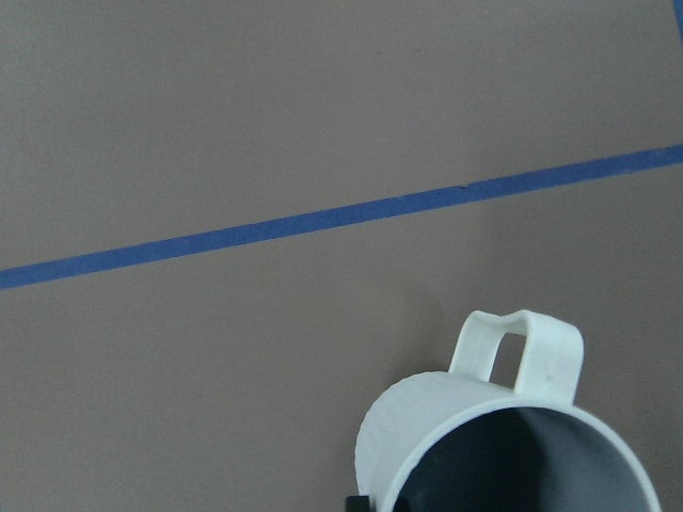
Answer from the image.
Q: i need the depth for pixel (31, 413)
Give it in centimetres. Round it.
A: approx. 26 cm
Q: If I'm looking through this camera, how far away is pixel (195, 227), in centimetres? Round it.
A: approx. 26 cm
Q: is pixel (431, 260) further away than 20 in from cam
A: no
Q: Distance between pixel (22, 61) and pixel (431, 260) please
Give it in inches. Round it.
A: approx. 10 in
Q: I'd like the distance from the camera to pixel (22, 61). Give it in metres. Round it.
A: approx. 0.27 m
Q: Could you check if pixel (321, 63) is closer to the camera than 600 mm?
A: yes
